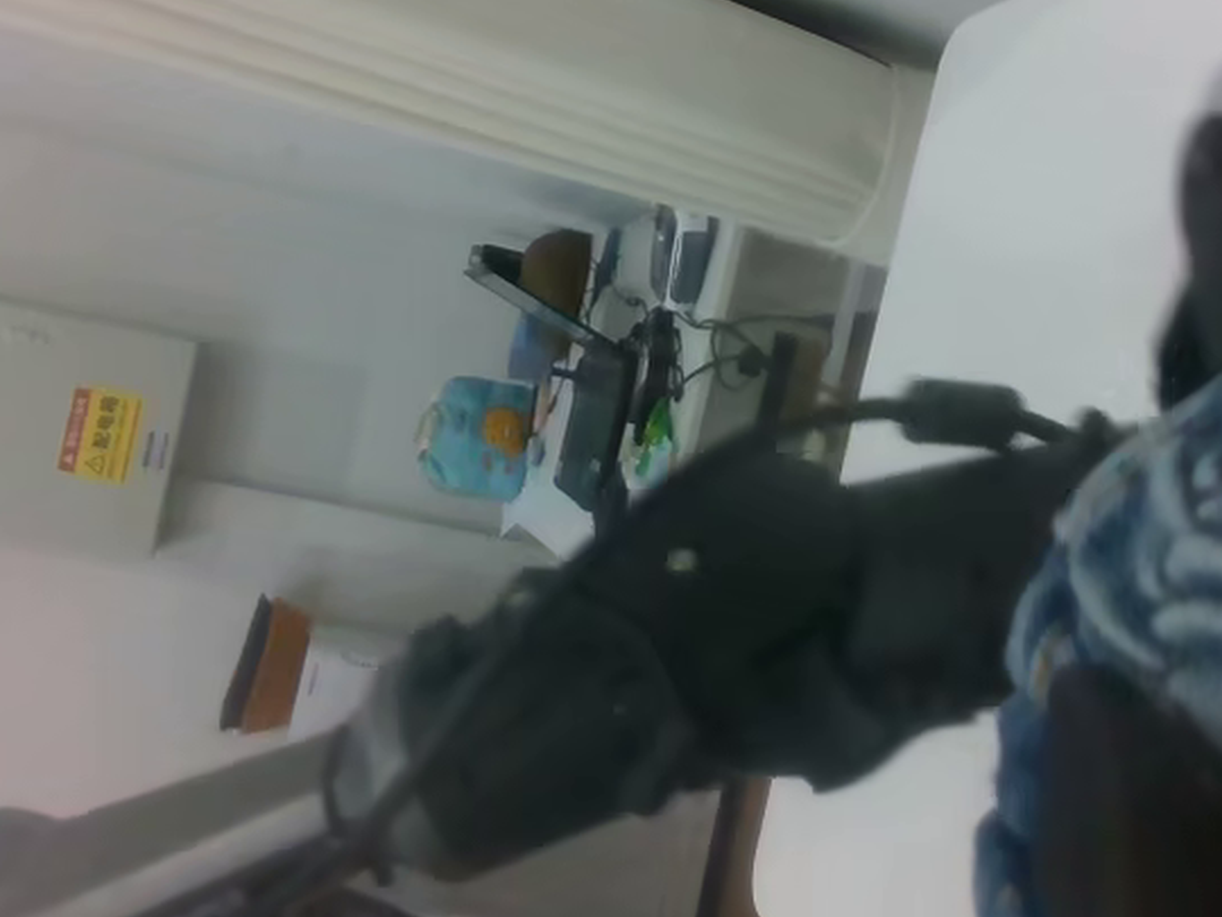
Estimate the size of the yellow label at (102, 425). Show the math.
True size: about 18.1 cm
Edge pixels: (91, 478), (110, 389)
Apparent size = sqrt((110 - 91)^2 + (478 - 389)^2) = 91 px
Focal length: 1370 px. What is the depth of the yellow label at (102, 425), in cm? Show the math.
Distance = focal length * true size / apparent size = 1370 * 18.1 / 91 = 272.5 cm
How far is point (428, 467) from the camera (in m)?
2.696
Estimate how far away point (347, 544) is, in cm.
286.4
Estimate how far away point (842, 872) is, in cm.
77.6
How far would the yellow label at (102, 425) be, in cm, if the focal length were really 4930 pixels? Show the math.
Distance = focal length * true size / apparent size = 4930 * 18.1 / 91 = 980.6 cm
